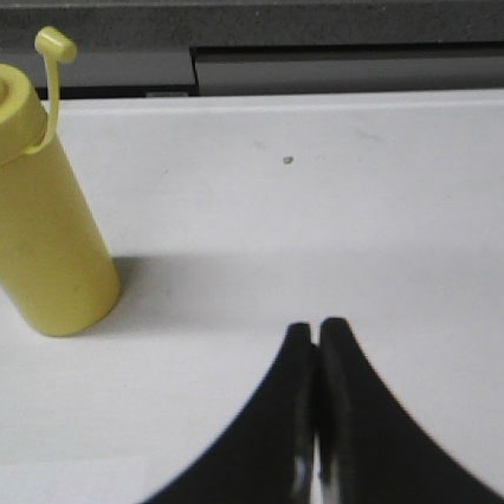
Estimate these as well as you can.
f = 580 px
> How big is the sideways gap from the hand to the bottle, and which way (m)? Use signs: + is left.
0.148
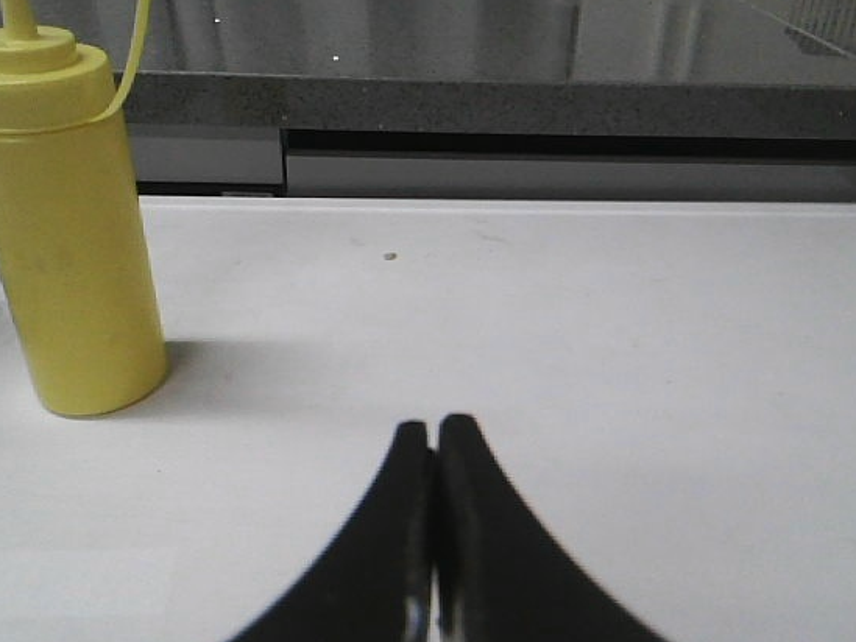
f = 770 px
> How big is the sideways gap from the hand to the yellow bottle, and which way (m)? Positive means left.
0.155
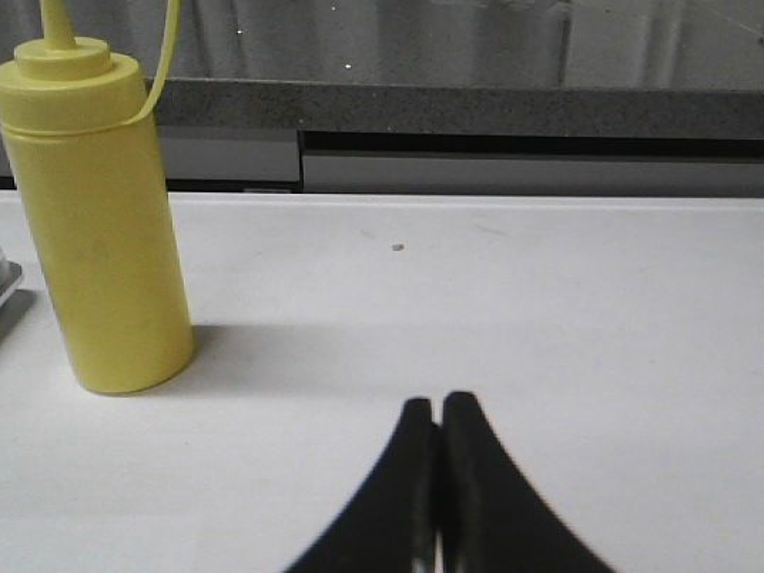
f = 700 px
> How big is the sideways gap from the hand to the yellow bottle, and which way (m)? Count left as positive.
0.156
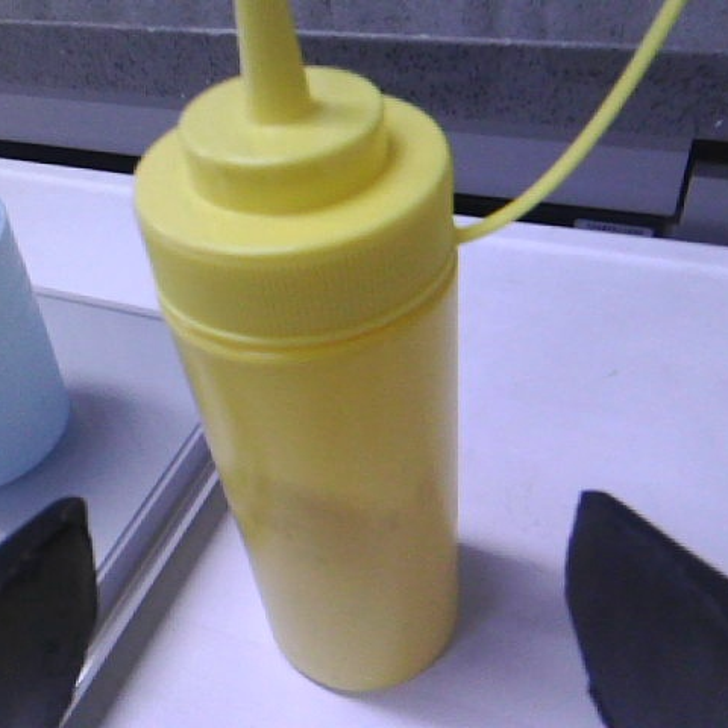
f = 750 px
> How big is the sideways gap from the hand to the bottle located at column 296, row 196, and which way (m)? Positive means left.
0.009
